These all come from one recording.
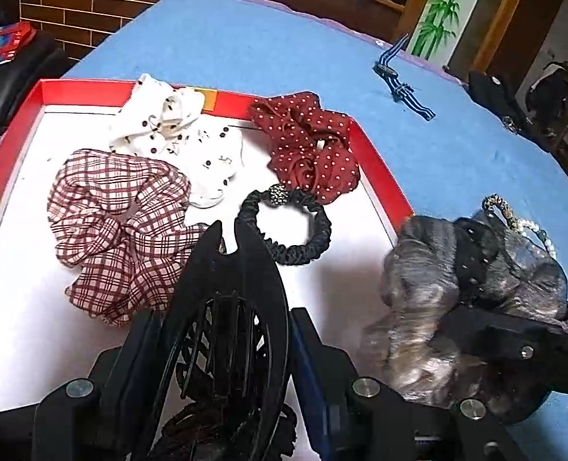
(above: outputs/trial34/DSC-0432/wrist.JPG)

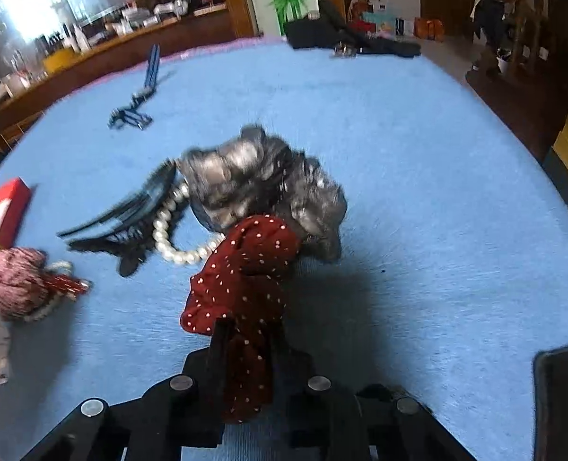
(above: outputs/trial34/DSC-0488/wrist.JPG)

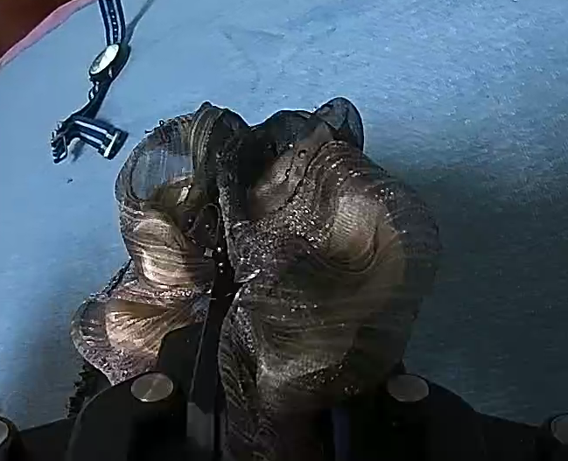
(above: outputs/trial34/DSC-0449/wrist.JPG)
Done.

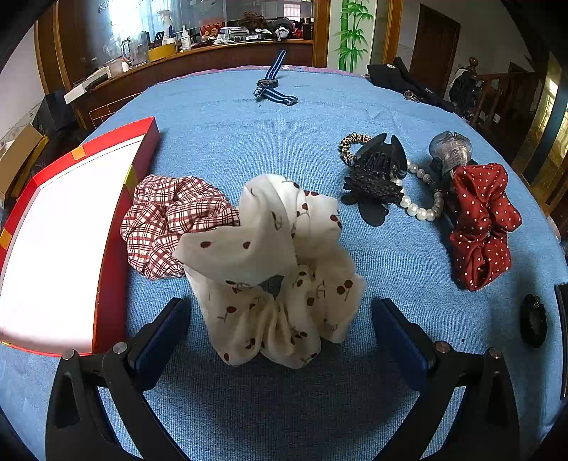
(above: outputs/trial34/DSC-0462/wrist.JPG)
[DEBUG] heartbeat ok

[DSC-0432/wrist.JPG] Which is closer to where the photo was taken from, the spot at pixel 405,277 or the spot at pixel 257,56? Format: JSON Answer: {"answer": "spot at pixel 405,277"}
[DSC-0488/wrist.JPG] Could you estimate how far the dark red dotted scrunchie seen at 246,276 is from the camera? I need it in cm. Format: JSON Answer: {"answer_cm": 13.1}
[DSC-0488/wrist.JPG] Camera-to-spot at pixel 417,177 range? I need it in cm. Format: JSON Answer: {"answer_cm": 22.7}
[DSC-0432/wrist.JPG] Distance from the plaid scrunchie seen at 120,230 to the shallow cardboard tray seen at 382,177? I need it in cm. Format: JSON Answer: {"answer_cm": 20.1}
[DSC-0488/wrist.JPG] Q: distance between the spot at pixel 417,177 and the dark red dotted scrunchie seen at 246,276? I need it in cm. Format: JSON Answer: {"answer_cm": 17.7}
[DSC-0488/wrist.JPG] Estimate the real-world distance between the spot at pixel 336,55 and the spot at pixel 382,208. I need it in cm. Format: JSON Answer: {"answer_cm": 36.9}
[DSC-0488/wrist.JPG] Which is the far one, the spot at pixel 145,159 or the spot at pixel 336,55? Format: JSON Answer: {"answer": "spot at pixel 336,55"}
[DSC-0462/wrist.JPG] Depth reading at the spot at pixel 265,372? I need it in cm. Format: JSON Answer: {"answer_cm": 9.2}
